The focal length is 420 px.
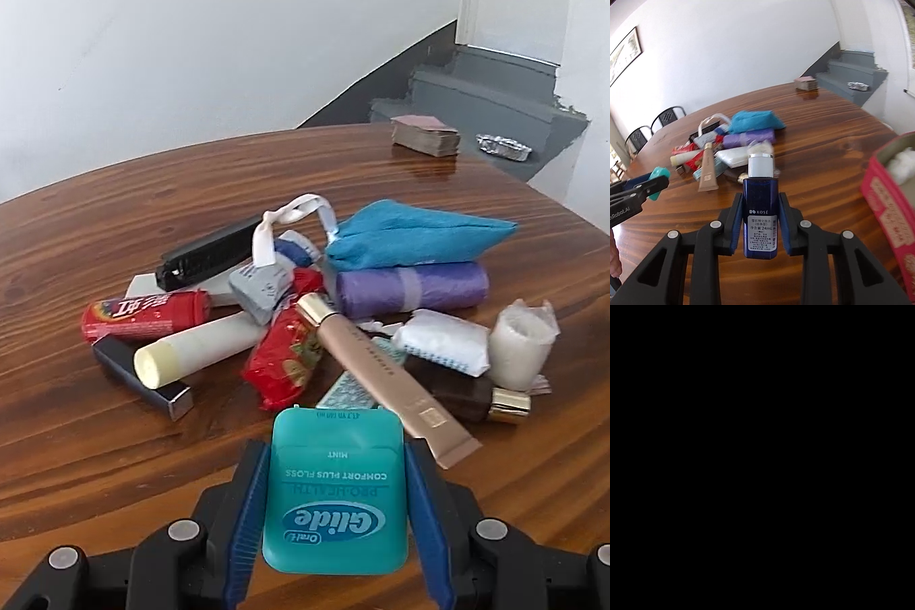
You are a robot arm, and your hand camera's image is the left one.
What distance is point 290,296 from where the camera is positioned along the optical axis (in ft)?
0.919

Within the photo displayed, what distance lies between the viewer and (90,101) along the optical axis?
1462mm

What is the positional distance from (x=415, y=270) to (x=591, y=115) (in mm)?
1429

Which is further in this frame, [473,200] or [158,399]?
[473,200]

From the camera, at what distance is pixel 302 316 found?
0.242 m

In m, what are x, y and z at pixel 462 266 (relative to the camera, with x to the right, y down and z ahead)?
(0.114, -0.030, 0.287)

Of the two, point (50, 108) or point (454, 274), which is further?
point (50, 108)

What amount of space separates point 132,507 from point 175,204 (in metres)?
0.366

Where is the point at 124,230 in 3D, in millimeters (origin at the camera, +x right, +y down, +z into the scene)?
(-198, -85, 420)

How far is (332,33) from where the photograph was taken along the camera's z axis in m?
1.616

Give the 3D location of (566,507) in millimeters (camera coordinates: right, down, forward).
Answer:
(136, 104, 165)

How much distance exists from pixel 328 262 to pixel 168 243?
0.173m

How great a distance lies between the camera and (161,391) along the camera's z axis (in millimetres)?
216

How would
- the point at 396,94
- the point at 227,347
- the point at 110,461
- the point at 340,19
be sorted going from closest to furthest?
1. the point at 110,461
2. the point at 227,347
3. the point at 340,19
4. the point at 396,94

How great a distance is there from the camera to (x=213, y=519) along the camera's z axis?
8.2 centimetres

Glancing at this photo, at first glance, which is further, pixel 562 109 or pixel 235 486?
pixel 562 109

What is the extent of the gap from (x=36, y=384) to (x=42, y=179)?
1.785 metres

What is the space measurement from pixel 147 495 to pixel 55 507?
5.7cm

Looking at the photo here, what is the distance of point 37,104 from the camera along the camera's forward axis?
1370 mm

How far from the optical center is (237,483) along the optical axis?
3.75 inches

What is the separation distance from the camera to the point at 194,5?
136.9 centimetres

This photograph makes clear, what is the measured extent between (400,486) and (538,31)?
193.1 centimetres

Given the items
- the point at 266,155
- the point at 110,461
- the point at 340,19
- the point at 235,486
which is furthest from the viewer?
the point at 340,19
